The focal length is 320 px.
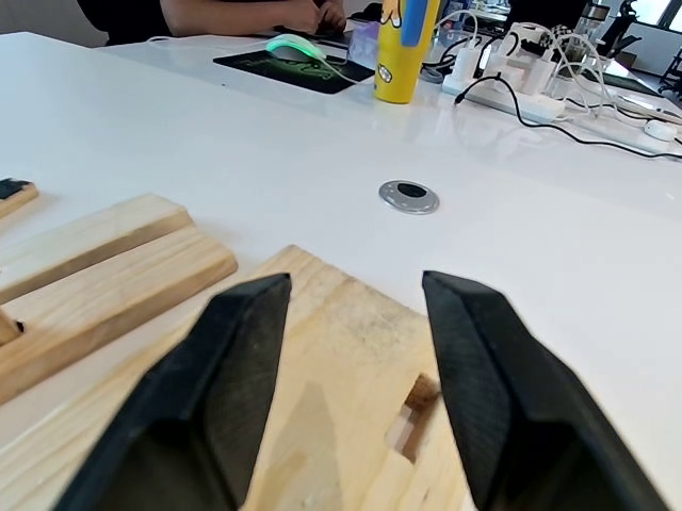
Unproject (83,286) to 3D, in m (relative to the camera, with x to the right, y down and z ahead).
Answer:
(-0.132, 0.009, 0.163)

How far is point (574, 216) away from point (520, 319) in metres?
0.341

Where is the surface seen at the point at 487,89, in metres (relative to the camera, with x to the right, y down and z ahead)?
(0.262, -0.333, 0.599)

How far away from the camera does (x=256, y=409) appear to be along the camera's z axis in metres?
0.075

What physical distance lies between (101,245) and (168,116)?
265mm

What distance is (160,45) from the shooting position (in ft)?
2.051

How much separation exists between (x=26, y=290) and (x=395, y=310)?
0.617 ft

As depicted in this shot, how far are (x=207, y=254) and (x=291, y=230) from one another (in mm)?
77

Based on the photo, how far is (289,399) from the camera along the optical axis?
13.1 cm

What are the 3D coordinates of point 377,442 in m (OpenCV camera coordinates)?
(0.012, 0.066, 0.123)

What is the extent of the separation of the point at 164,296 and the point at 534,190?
38.2 cm

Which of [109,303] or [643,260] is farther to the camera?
[643,260]

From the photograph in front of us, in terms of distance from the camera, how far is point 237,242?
23.5cm

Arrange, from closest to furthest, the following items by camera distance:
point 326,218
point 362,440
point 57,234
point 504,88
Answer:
point 362,440
point 57,234
point 326,218
point 504,88

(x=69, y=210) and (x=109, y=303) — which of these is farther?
(x=69, y=210)

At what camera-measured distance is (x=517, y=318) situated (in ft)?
0.222

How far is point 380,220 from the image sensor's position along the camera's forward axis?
0.919 feet

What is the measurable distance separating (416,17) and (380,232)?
1.237 ft

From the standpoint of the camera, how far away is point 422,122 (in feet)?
1.607

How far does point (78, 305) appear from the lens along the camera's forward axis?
0.509ft

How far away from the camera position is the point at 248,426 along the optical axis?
0.233ft

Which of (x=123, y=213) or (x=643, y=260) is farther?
(x=643, y=260)

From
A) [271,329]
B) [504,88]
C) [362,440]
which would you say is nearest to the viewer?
[271,329]
